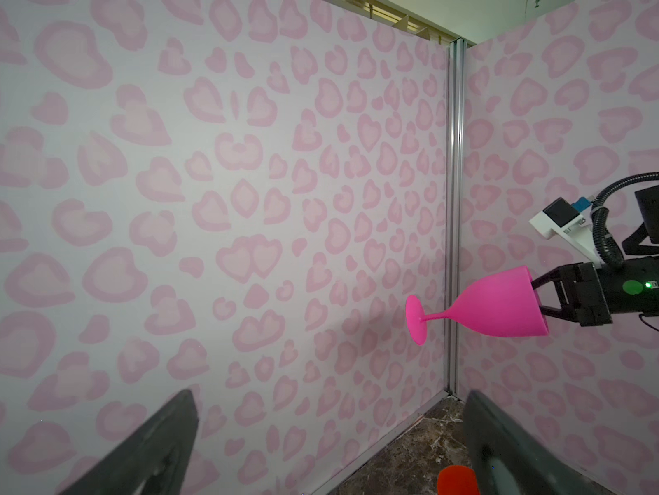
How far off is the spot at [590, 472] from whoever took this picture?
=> About 65.8 cm.
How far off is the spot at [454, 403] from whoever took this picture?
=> About 82.0 cm.
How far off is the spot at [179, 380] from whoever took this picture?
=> About 43.8 cm.
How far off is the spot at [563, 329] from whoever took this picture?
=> About 66.5 cm.
